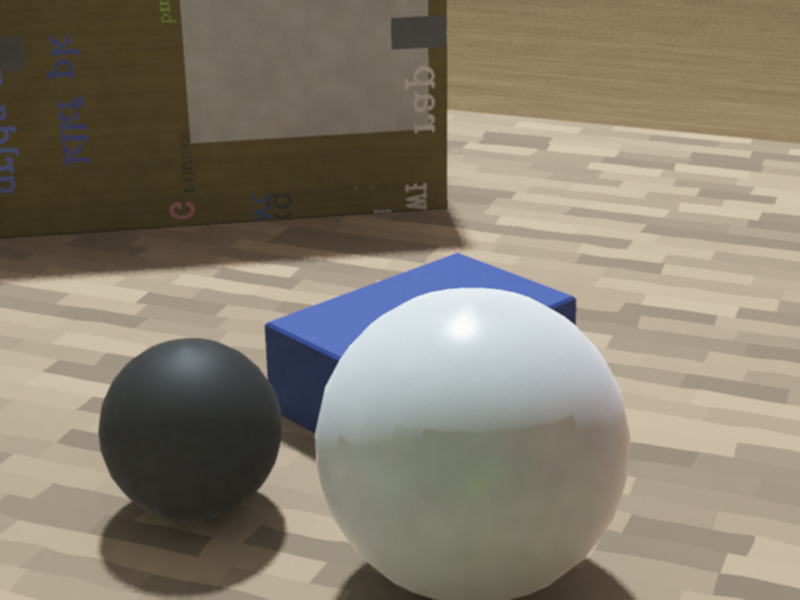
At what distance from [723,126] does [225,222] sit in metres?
2.769

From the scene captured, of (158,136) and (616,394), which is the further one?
(158,136)

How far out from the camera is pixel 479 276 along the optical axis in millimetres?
423

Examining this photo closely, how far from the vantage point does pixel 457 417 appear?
28.9cm

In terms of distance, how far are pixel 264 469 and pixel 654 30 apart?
12.355 ft

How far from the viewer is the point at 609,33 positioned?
12.950ft

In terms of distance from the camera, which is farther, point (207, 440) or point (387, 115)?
point (387, 115)

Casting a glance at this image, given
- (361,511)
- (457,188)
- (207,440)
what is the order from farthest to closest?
(457,188) → (207,440) → (361,511)

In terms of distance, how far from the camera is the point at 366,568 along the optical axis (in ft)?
1.108

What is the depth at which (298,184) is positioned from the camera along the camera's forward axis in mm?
537

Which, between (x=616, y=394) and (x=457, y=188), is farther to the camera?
(x=457, y=188)

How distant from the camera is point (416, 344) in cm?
29.8

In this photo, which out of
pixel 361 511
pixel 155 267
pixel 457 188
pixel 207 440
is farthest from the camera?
pixel 457 188

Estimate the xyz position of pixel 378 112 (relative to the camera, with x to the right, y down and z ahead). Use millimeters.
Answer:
(-8, -66, 531)

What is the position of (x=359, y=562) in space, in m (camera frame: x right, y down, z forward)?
(-0.009, 0.059, 0.340)

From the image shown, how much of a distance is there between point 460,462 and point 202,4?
0.267 meters

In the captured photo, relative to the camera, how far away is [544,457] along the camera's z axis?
0.951 feet

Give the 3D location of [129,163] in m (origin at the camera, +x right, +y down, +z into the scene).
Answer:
(-0.094, -0.048, 0.525)

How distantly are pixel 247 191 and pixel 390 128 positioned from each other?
5.6 cm

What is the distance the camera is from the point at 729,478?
37.1 centimetres

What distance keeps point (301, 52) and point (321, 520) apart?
0.213m

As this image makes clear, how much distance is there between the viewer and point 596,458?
0.297 metres

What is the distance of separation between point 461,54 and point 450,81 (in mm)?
253
